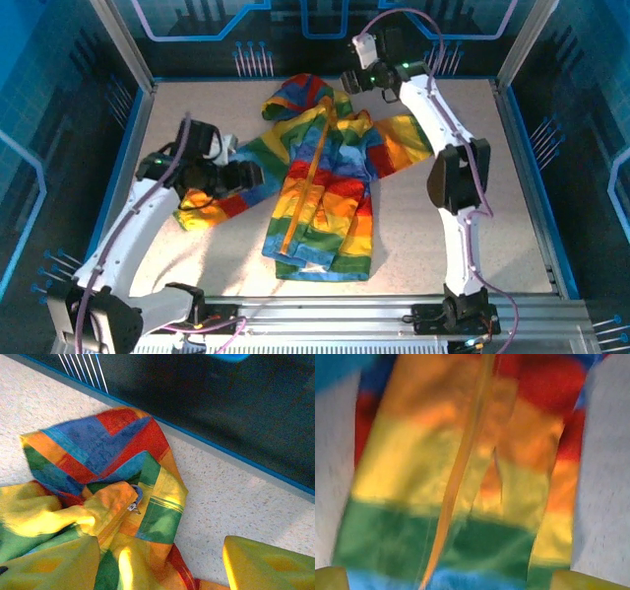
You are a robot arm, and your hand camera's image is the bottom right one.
[request] Work out how far the orange zipper @ <471, 442> is from the camera's viewpoint.
[reply] roughly 10.4 inches
[request] lateral delta fingertips to the orange zipper @ <471, 442>
[reply] right by 0.6 inches
